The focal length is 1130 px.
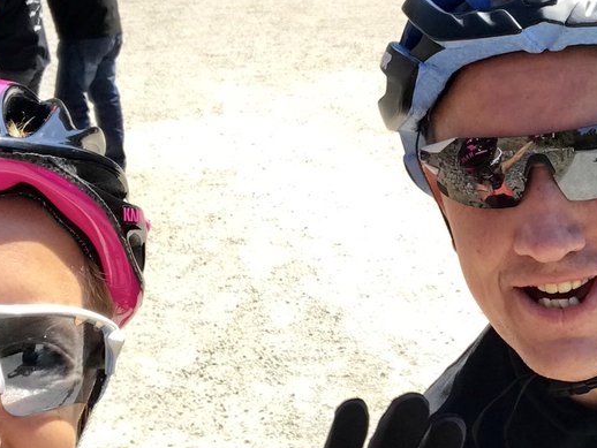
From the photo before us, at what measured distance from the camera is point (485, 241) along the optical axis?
5.83ft

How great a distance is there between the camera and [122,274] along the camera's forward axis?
67.6 inches

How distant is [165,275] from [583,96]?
5.20 meters

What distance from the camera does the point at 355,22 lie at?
17.3m

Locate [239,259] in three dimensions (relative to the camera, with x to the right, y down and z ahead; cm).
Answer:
(-35, 22, 700)

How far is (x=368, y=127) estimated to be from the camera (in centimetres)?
1019

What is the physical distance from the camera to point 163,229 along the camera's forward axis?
7.49m

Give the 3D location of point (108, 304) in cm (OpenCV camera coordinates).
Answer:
(-28, 12, 175)

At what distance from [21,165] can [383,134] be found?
28.1 feet

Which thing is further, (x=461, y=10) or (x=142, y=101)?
(x=142, y=101)

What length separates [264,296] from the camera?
6.41 meters

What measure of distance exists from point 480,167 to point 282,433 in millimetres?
3281

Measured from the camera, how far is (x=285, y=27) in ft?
55.0

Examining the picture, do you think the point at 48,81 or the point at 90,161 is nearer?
the point at 90,161

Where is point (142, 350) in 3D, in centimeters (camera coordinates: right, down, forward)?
(-77, 63, 576)

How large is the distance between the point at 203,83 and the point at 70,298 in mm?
10914

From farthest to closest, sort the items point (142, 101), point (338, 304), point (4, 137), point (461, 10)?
point (142, 101) > point (338, 304) > point (461, 10) > point (4, 137)

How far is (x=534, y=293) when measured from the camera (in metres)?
1.73

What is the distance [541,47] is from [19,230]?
2.66 ft

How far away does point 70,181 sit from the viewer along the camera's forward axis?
159 cm

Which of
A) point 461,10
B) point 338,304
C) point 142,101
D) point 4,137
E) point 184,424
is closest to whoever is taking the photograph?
point 4,137

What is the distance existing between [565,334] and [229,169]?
7.32 meters

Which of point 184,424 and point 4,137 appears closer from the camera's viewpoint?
point 4,137
